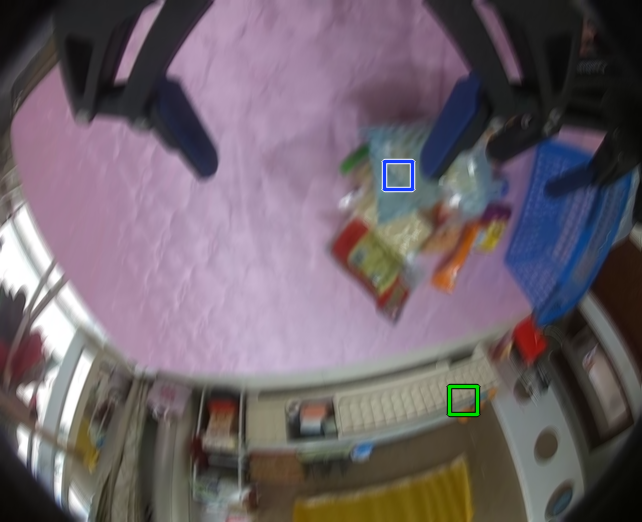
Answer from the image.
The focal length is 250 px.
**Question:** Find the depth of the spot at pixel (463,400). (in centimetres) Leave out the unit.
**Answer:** 114.7

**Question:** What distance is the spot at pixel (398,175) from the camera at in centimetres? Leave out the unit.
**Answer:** 17.9

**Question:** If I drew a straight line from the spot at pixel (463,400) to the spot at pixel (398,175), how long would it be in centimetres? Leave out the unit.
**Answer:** 165.2

